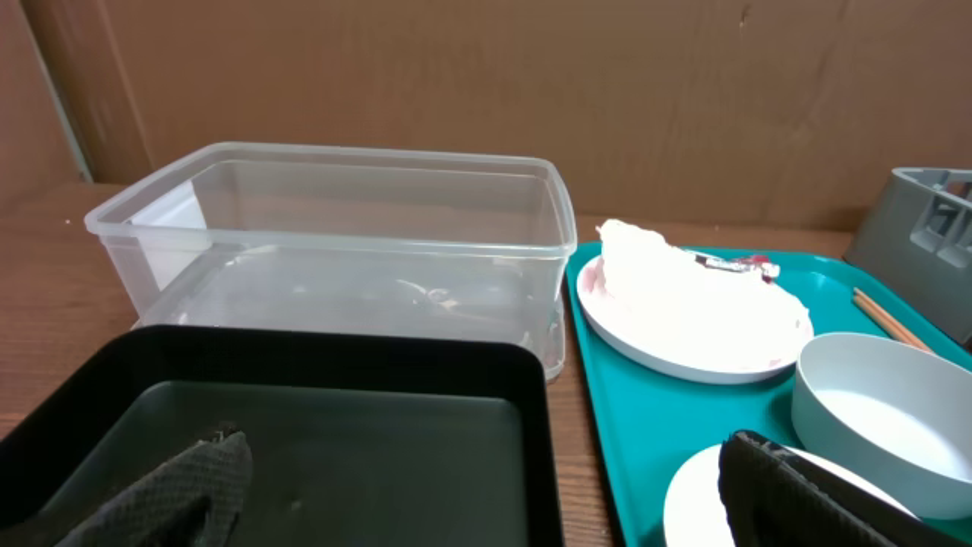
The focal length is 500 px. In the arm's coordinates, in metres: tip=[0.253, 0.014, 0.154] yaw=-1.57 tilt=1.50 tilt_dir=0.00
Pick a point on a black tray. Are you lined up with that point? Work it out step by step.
Black tray: pixel (392, 424)
Spot straight below the gripper: below the picture
Offset right in the picture: about -0.049 m
Offset up in the picture: about 0.154 m
Picture right, in the arm's axes = (cos(yaw), sin(yaw)) = (cos(-1.57), sin(-1.57)) = (0.001, -1.000)
Picture up, in the arm's axes = (-sin(yaw), cos(yaw)) = (1.000, 0.001)
Move = offset right * picture right + offset up * picture up = -0.049 * (0.001, -1.000) + 0.154 * (1.000, 0.001) = (0.154, 0.049) m
Target = tip + move = (0.253, 0.014) + (0.154, 0.049) = (0.407, 0.063) m
Length of the move = sqrt(0.154^2 + 0.049^2) = 0.162 m
Lined up (within 0.02 m)? 0.162 >= 0.02, so no
